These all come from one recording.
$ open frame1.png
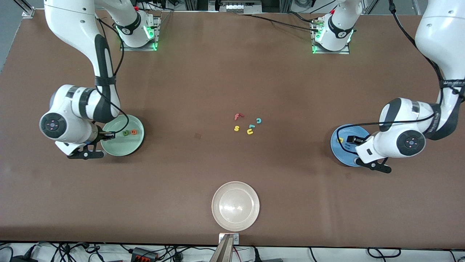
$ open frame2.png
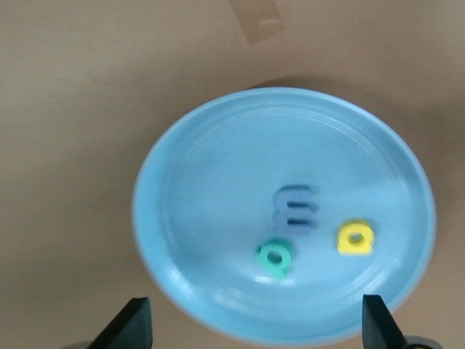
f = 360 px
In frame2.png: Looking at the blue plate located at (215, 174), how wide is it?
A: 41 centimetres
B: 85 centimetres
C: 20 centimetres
C
